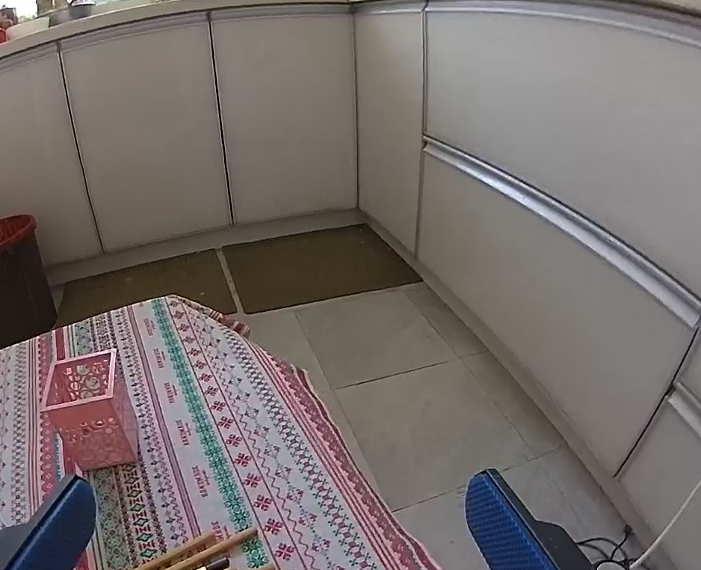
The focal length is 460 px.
> Could you estimate how much farther pixel (x=113, y=174) is from the camera than pixel (x=103, y=535)?
803 millimetres.
> Taking depth into account, what's the distance between pixel (x=48, y=326) and pixel (x=281, y=271)?
672 millimetres.
> What distance separates pixel (x=281, y=271) from the camera?
1287 millimetres.
> What's the difference between how far pixel (x=118, y=93) is and how far pixel (x=174, y=326) is from the camera?
416 millimetres.
> What's the depth of pixel (x=342, y=40) in this frame?
1200 millimetres.
> how about pixel (x=48, y=326), is it farther than 2000 millimetres from the camera
Nope.
> Estimate the real-world distance between pixel (x=342, y=40) and pixel (x=174, y=326).
989 millimetres.
> Estimate, in the real 3D scene, the distance from pixel (x=118, y=93) to pixel (x=113, y=174).
234 millimetres.
